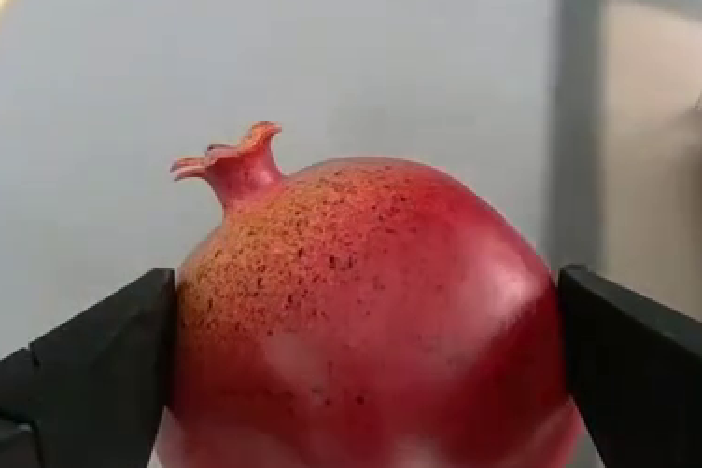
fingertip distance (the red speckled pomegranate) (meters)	0.027
